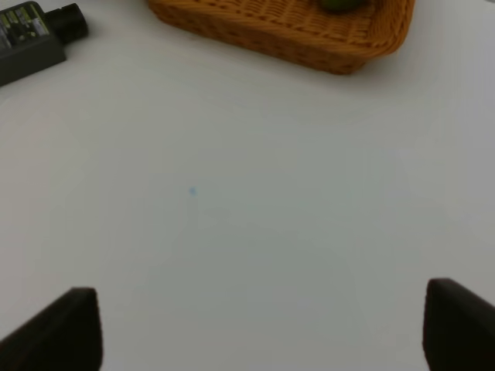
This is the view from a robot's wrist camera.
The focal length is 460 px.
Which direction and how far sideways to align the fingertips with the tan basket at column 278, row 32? 0.026 metres right
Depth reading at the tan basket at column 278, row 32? ~0.442 metres
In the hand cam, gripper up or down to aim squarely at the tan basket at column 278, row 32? up
